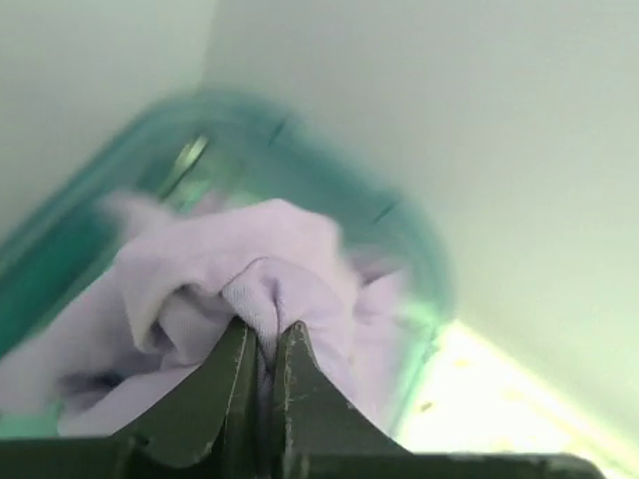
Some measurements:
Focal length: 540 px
Q1. When you look at this photo, can you tell me which of the two, pixel (x=318, y=137) or pixel (x=606, y=34), is positioned farther away from the camera that took it?
A1. pixel (x=318, y=137)

Q2. Can you see whether pixel (x=176, y=36) or pixel (x=287, y=180) is farther from the camera?
A2. pixel (x=287, y=180)

Q3. Estimate depth: pixel (x=606, y=433). Report lengths in m.
A3. 0.492 m

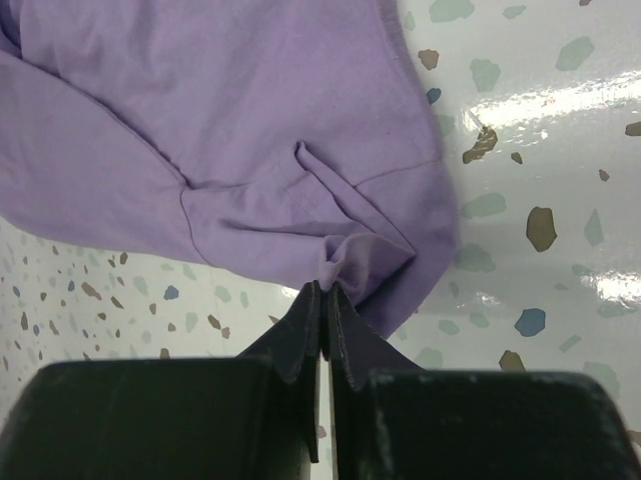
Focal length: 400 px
Q4. When you look at this photo, can you tell me which of the two, pixel (x=421, y=130) or pixel (x=149, y=219), is positioned farther away from the camera that took it?
A4. pixel (x=149, y=219)

Q5. Can you see whether pixel (x=145, y=19) or pixel (x=491, y=212) is farther from the camera?
A5. pixel (x=145, y=19)

Q6. Estimate depth: pixel (x=77, y=346). Report lengths in m.
A6. 0.403 m

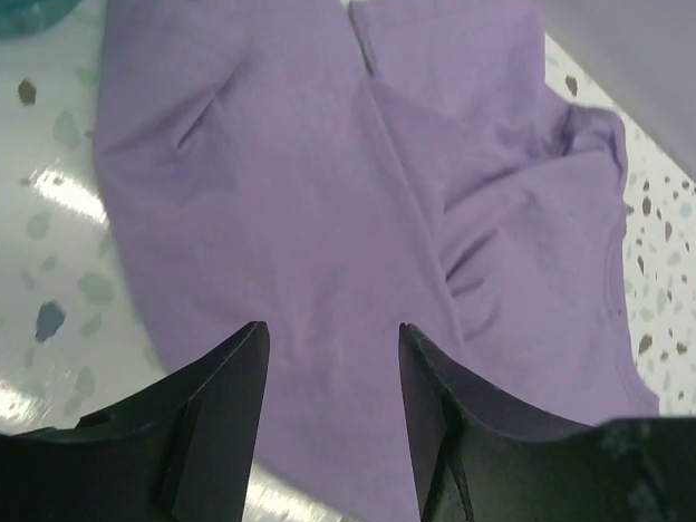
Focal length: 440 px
Q7. When you look at this photo, can you tell me which of the two, pixel (x=186, y=399) or pixel (x=492, y=177), is positioned farther away from the camera that took it?
A7. pixel (x=492, y=177)

Q8. Can you see whether pixel (x=251, y=268) or pixel (x=502, y=11) is farther from the camera?
A8. pixel (x=502, y=11)

Q9. Estimate depth: pixel (x=574, y=139). Report lengths in m.
A9. 0.397 m

